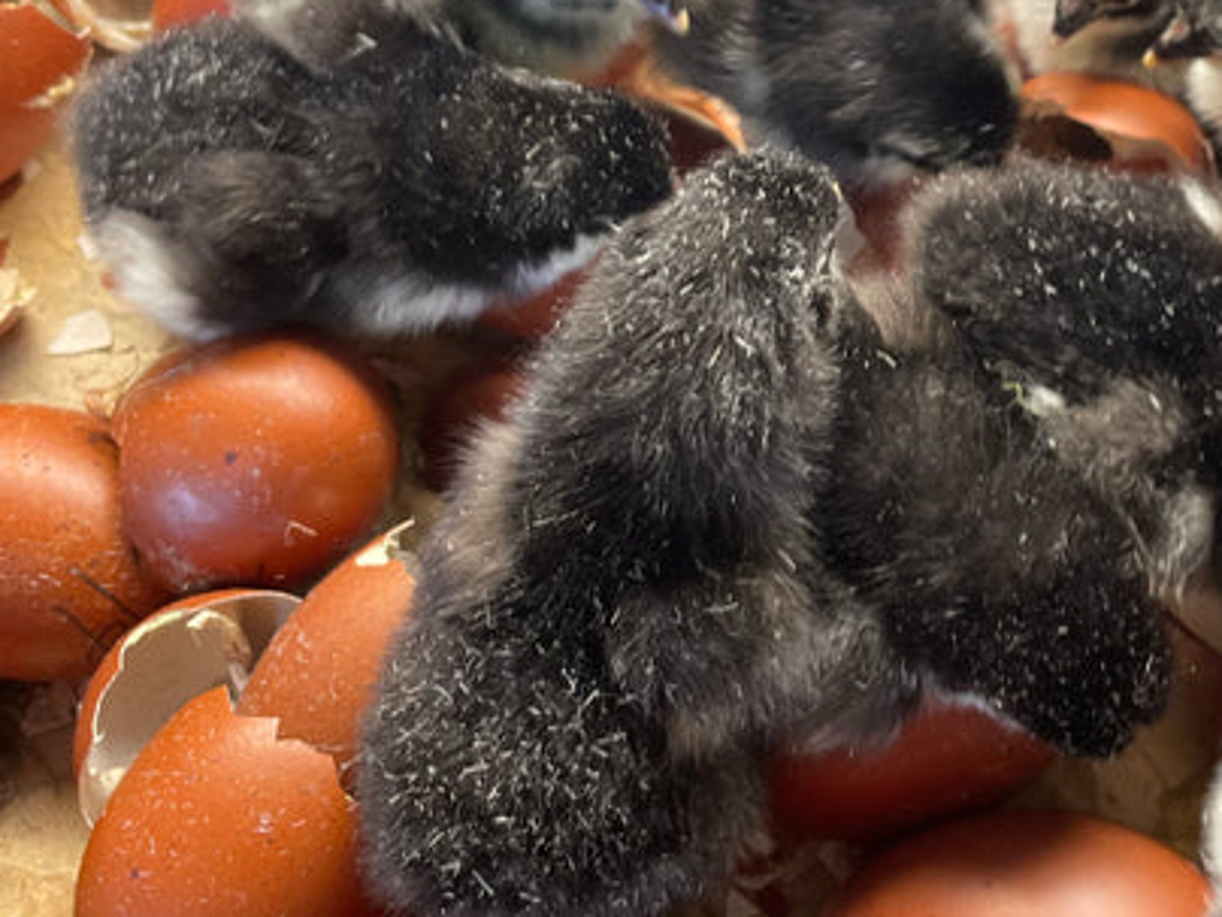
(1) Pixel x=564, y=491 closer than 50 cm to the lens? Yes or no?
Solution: yes
